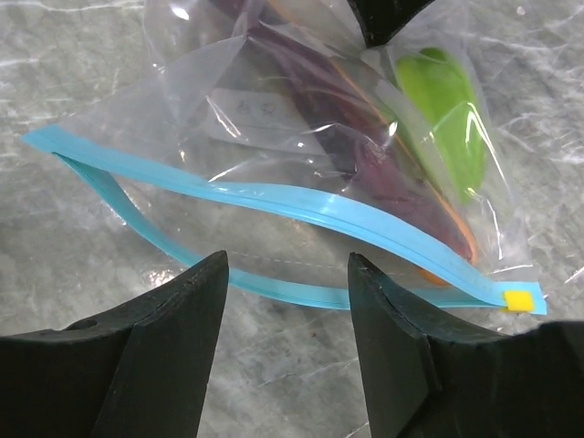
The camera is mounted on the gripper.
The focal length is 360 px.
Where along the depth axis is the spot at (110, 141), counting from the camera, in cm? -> About 23.1 cm.
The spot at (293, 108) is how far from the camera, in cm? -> About 22.2 cm.
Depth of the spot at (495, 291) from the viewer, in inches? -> About 6.5 in.
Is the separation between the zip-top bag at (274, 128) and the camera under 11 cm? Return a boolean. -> False
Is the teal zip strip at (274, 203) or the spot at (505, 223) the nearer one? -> The teal zip strip at (274, 203).
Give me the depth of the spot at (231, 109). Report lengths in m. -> About 0.230 m.
